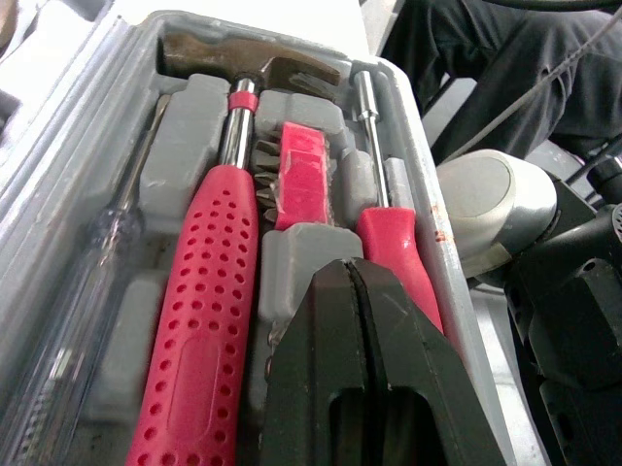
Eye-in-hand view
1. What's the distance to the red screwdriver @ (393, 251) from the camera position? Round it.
11 centimeters
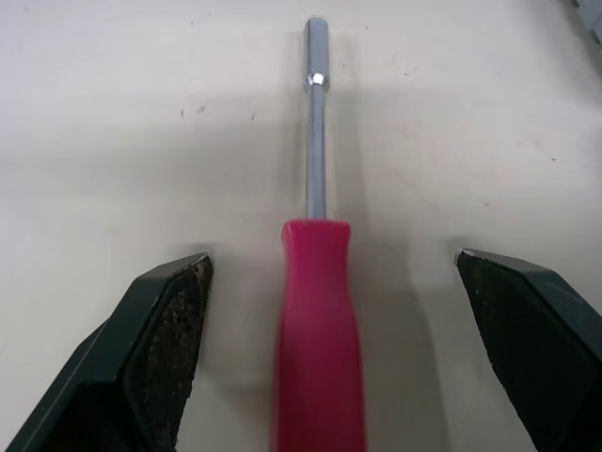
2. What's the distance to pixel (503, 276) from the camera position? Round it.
8 centimeters
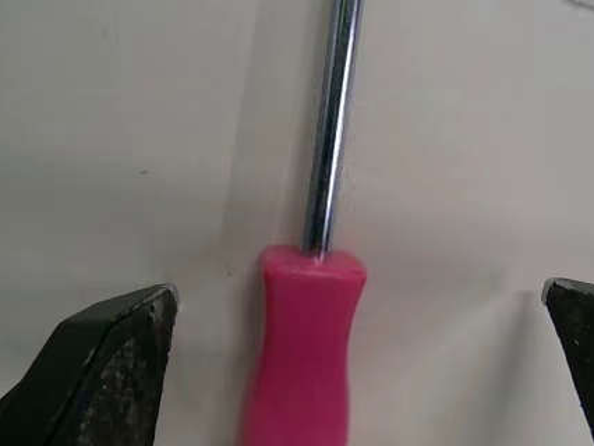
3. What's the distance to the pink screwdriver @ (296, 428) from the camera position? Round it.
10 centimeters
